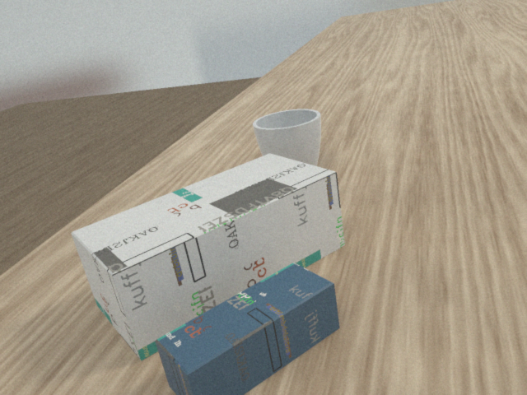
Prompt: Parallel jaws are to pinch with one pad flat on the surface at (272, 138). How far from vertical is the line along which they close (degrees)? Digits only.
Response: 86

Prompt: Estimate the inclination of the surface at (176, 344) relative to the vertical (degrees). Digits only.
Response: 90

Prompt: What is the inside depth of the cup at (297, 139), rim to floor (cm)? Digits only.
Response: 4.7

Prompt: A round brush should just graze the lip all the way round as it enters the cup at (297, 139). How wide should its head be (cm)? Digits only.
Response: 5.2

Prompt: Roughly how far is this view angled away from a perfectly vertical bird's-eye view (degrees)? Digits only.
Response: 67

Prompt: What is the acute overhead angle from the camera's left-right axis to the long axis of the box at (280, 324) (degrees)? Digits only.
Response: 37

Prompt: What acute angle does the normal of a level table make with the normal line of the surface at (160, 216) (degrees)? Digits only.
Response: 0

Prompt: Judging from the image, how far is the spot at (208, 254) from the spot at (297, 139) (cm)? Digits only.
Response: 17.3

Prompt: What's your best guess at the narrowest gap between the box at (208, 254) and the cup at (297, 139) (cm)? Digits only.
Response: 5.7

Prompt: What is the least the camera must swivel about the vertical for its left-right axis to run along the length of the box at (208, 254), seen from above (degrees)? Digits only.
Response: 36

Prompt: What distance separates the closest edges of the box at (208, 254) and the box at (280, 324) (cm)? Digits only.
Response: 2.5

